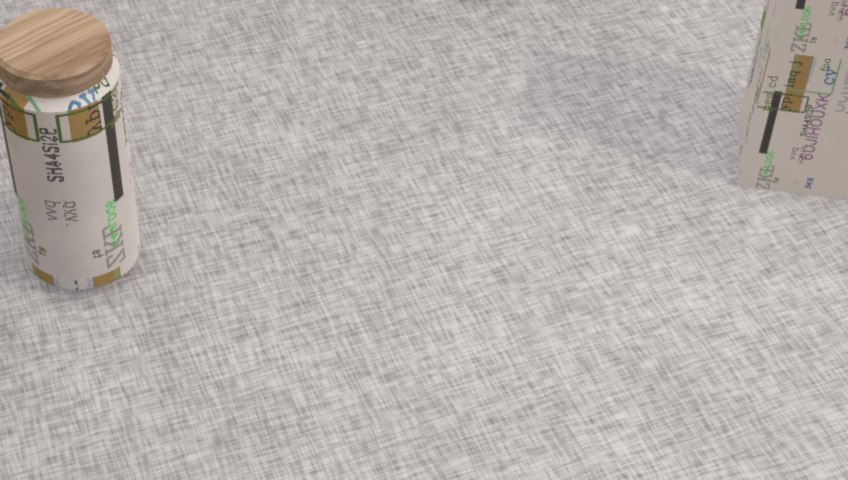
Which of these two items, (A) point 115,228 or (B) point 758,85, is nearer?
(A) point 115,228

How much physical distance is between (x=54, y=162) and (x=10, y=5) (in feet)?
0.953

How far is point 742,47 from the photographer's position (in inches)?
41.79

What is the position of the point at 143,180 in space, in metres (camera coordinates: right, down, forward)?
(-0.165, -0.035, 0.947)

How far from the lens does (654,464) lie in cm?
81.4

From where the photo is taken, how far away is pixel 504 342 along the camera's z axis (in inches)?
34.18

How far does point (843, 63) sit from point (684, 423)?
0.224 m

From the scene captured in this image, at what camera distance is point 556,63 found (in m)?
1.041

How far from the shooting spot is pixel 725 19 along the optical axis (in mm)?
1082

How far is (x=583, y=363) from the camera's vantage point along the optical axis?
86.0 cm

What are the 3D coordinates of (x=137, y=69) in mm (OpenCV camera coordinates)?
(-181, -108, 1019)

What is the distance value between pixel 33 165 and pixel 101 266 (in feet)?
0.258

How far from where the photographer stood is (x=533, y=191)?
95.4 centimetres

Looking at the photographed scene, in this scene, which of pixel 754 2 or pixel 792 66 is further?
pixel 754 2

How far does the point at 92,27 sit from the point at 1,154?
0.611 ft

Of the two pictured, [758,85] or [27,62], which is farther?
[758,85]

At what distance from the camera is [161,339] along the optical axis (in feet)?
2.820
